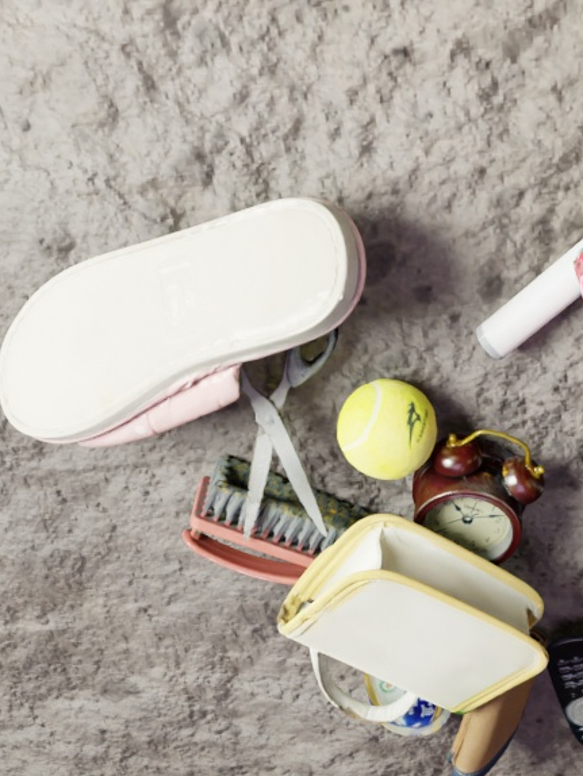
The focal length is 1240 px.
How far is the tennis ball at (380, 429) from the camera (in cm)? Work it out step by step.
Edge pixels: (386, 378), (386, 481)
True span parallel to the image plane ≈ 6.7 cm
Span in the image = 481 - 378 = 103 px
Depth = focal length × true span / span in the image = 1240 × 6.7 / 103 = 80.7 cm
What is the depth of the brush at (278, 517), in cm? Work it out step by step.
Edge pixels: (200, 480), (338, 538)
True span parallel to the image plane ≈ 10.6 cm
Span in the image = √((338 - 200)² + (538 - 480)²) = 150 px
Depth = focal length × true span / span in the image = 1240 × 10.6 / 150 = 87.6 cm
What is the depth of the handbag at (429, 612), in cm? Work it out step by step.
Edge pixels: (311, 563), (537, 675)
True span parallel to the image plane ≈ 17.7 cm
Span in the image = √((537 - 311)² + (675 - 563)²) = 252 px
Depth = focal length × true span / span in the image = 1240 × 17.7 / 252 = 87.1 cm
